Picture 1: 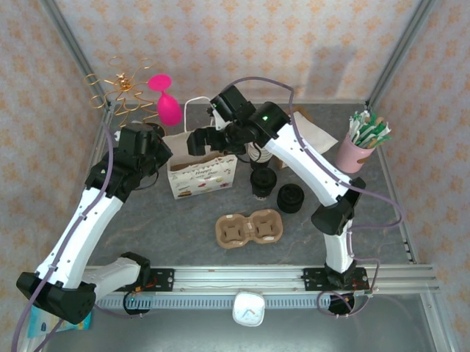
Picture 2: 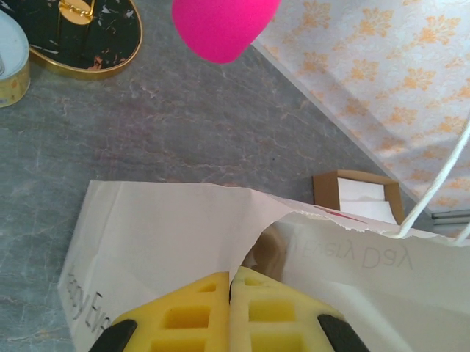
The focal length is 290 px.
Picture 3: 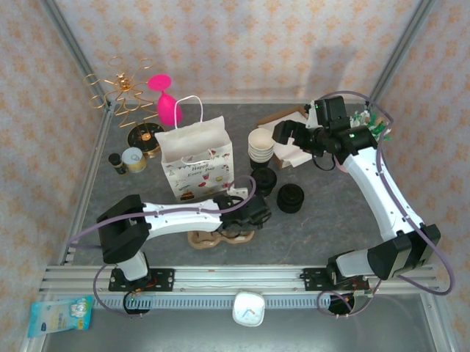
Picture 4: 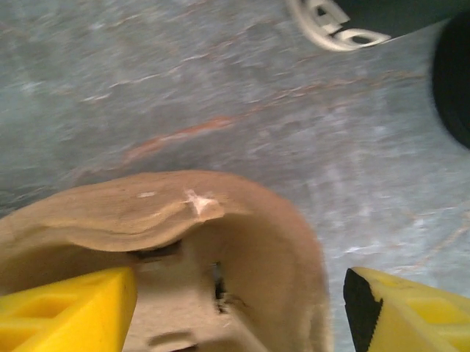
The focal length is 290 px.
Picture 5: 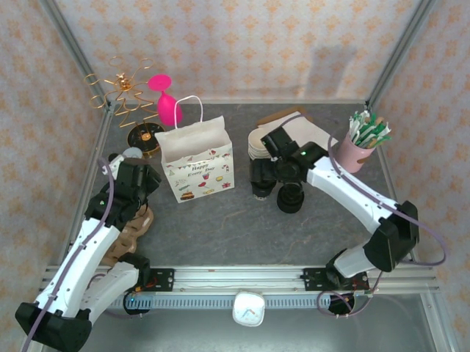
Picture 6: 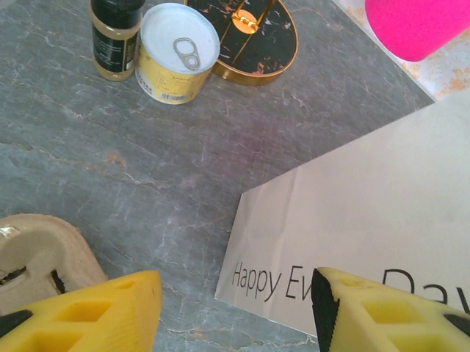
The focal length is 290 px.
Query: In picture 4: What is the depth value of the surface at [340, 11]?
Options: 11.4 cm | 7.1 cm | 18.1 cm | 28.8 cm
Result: 11.4 cm
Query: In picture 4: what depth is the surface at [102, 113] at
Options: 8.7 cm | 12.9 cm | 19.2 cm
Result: 12.9 cm
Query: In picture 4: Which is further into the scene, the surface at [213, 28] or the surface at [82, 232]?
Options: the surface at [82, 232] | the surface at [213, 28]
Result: the surface at [213, 28]
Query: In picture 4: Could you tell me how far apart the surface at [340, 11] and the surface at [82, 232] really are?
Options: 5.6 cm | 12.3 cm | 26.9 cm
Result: 12.3 cm
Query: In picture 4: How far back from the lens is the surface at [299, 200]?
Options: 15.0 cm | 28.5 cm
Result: 15.0 cm
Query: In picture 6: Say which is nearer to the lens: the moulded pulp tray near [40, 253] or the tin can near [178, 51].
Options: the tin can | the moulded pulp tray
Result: the moulded pulp tray
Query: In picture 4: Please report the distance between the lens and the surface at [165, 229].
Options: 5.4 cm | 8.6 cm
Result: 8.6 cm
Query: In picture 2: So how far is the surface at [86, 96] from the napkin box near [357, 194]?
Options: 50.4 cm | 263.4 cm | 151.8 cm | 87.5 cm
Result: 50.4 cm
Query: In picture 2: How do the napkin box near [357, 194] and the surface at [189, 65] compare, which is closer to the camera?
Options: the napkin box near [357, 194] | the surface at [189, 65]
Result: the surface at [189, 65]
